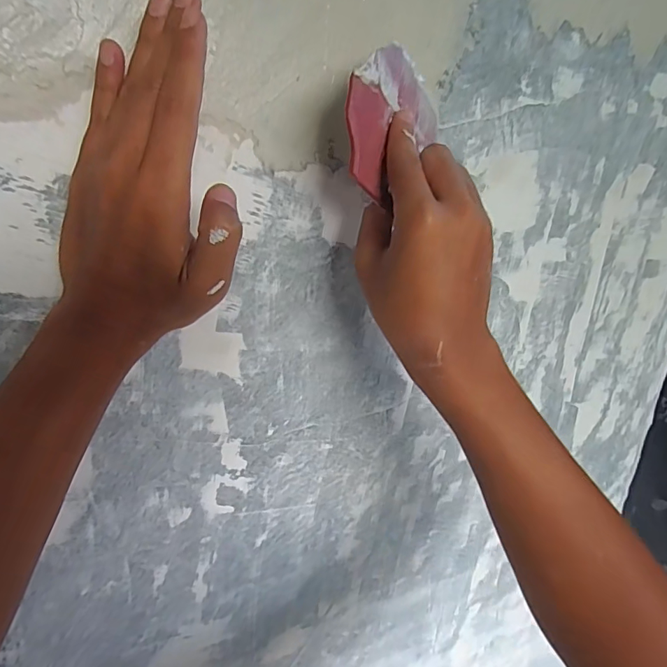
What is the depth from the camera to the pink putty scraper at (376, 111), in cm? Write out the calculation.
Edges: (376, 50), (389, 208)
Actual size parallel to the image plane ~ 9.6 cm
Size in pixels = sqrt((389 - 376)**2 + (208 - 50)**2) = 159 px
Focal length ~ 450 px
Distance from the camera = focal length * actual size / size in pixels = 450 * 9.6 / 159 = 27.2 cm
